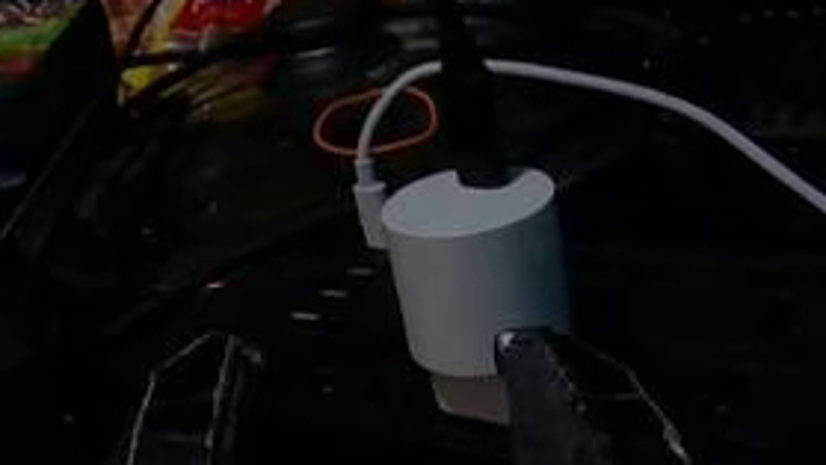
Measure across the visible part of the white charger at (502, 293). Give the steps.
Actual span ≈ 3.0 cm
Endpoints: (401, 305), (563, 286)
Apparent span = √((563 - 401)² + (305 - 286)²) = 163 px
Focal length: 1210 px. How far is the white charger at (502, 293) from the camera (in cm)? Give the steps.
Depth = focal length · actual span / apparent span = 1210 · 3.0 / 163 = 22.3 cm
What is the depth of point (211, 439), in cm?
8.7
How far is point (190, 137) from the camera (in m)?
0.496
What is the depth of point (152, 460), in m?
0.085
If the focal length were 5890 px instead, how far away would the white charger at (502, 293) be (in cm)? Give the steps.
Depth = focal length · actual span / apparent span = 5890 · 3.0 / 163 = 108.4 cm
